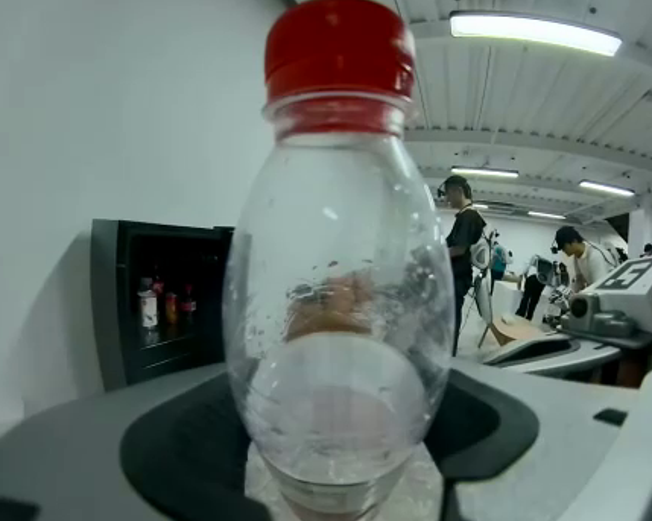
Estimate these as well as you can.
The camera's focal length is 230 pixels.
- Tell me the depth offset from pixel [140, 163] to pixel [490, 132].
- ~182.9 cm
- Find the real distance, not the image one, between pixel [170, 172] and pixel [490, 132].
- ~377.4 cm
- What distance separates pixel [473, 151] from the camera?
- ~322.6 cm
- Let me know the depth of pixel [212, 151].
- ~104.5 cm
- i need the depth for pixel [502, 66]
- ~138.1 cm
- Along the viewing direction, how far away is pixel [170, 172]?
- ~87.9 cm
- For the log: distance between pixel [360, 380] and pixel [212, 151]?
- ~129.7 cm
